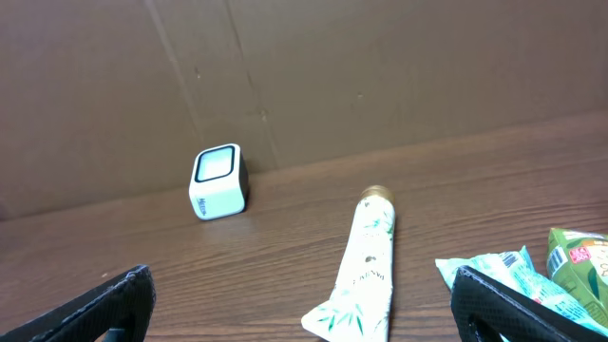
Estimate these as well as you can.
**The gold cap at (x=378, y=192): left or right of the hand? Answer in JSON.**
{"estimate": "right"}

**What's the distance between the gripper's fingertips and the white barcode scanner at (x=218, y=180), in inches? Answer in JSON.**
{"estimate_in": 17.6}

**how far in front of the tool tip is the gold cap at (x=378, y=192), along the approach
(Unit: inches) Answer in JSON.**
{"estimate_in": 10.9}

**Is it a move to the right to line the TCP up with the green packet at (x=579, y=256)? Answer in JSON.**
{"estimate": true}

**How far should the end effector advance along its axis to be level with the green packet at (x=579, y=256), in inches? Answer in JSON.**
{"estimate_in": 4.7}

